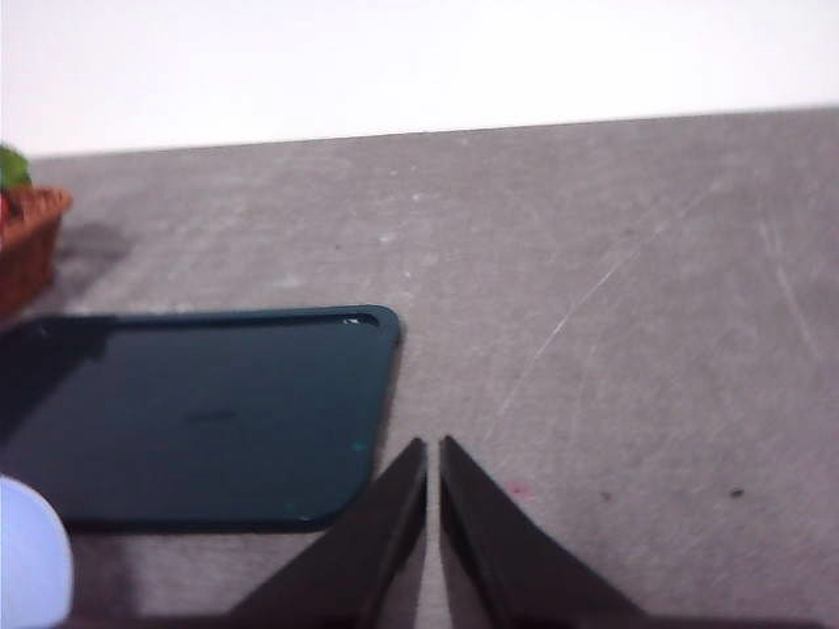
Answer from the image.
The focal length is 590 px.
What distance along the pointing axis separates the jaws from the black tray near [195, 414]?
17.2 cm
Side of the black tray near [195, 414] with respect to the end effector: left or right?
Left
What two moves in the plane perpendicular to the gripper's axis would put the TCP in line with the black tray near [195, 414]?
12.6 cm left; 9.4 cm down
